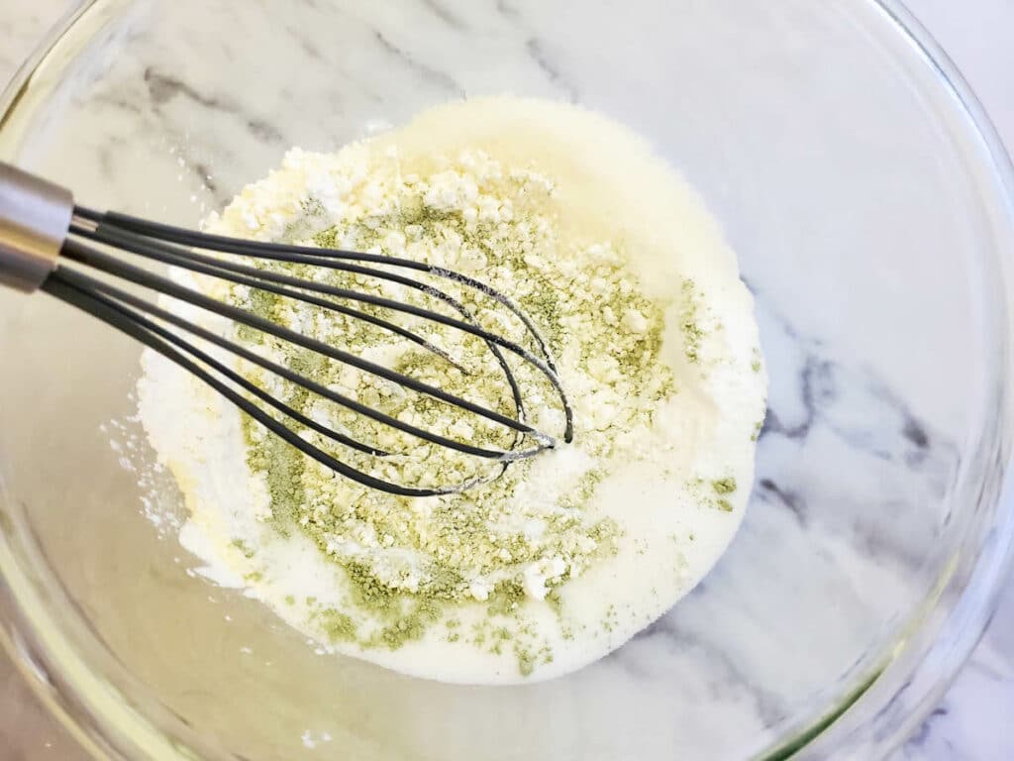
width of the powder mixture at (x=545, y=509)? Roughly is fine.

14 centimeters

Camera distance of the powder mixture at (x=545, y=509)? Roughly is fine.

27 centimeters

